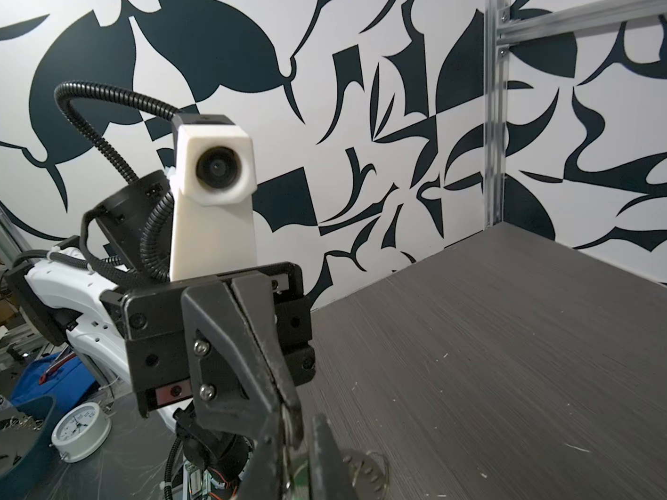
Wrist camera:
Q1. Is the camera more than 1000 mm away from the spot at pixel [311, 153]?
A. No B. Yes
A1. A

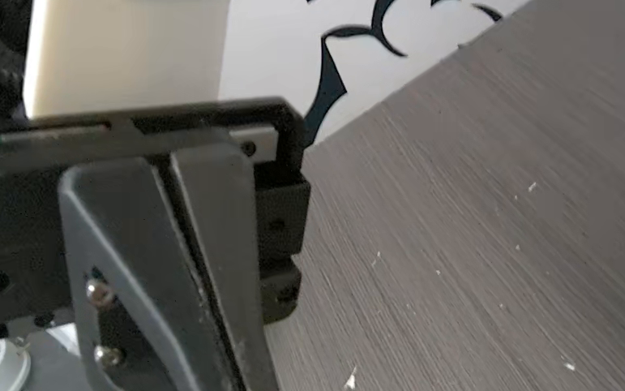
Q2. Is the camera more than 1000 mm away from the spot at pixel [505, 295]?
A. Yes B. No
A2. B

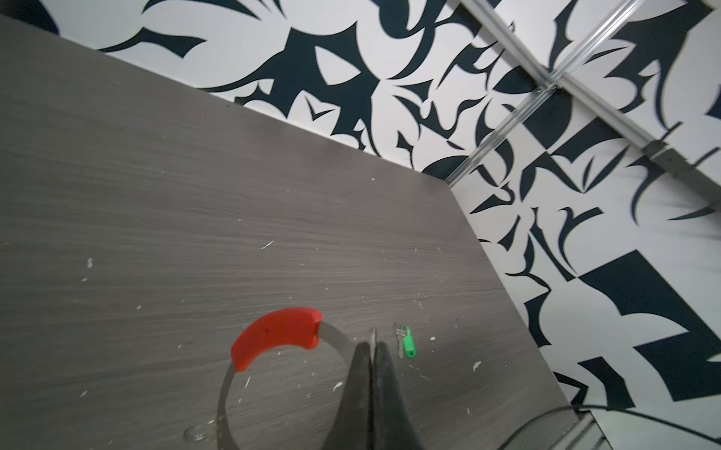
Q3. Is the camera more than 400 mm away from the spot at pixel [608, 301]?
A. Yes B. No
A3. A

